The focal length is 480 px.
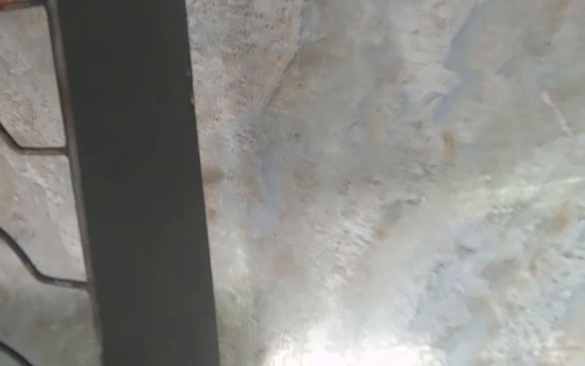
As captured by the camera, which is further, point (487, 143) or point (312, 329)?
point (312, 329)

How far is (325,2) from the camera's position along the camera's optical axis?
123mm

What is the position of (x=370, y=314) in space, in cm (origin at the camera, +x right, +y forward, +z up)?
(2.0, 14.5, -3.4)

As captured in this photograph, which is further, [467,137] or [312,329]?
[312,329]

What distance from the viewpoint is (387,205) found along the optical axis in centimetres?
13.5

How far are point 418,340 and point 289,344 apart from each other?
36mm

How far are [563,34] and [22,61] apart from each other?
5.75 inches

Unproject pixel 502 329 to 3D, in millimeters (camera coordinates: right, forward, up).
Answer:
(52, 141, -34)

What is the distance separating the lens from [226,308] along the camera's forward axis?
151 mm

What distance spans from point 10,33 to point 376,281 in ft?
0.424

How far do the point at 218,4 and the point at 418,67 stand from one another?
5.4 centimetres

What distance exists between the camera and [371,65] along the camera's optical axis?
12.6 centimetres

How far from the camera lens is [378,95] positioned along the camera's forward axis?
0.128m

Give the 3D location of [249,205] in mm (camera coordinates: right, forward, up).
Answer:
(-14, 140, -6)

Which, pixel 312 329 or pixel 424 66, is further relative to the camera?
pixel 312 329

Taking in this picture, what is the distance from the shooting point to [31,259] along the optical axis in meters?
0.155

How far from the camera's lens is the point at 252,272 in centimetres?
14.6

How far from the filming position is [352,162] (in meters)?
0.133

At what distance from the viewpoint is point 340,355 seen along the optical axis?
0.149 metres

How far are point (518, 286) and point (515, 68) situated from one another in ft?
0.169

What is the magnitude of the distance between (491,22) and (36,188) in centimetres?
13.8
